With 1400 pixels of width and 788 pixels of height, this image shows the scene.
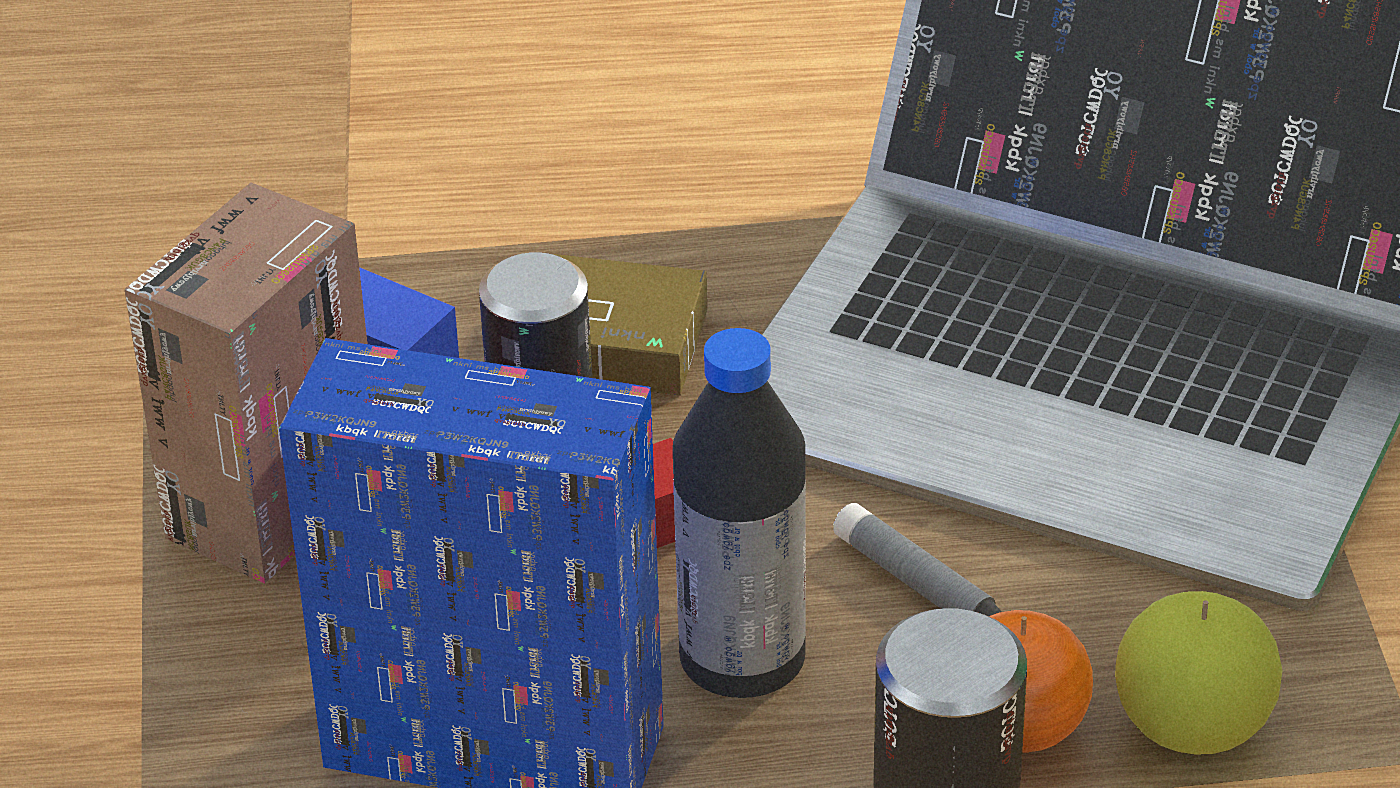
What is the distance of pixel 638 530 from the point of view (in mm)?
1548

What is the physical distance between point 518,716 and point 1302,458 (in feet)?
1.467

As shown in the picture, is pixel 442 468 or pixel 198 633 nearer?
pixel 442 468

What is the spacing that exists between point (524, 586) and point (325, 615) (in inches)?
4.07

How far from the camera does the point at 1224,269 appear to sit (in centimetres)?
189.7

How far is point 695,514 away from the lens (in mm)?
1615

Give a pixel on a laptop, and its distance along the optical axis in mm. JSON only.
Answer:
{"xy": [1121, 281], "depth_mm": 1895}

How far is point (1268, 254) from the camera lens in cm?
188.6

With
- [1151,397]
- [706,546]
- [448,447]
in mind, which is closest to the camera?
[448,447]

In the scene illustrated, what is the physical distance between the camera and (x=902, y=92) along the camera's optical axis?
1953 mm

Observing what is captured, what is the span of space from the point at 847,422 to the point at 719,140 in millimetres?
270

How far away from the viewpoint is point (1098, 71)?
1911mm

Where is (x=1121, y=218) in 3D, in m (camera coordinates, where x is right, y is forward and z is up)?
(0.230, 1.914, 0.096)

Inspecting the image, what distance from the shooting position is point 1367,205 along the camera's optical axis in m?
1.865

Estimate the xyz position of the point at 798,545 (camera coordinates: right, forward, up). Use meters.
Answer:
(0.046, 1.639, -0.071)

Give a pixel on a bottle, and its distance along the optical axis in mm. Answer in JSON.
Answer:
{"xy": [740, 526], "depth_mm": 1609}

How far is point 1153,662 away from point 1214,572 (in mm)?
128

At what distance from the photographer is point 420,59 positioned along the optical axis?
2.087 m

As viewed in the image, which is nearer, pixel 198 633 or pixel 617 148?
pixel 198 633
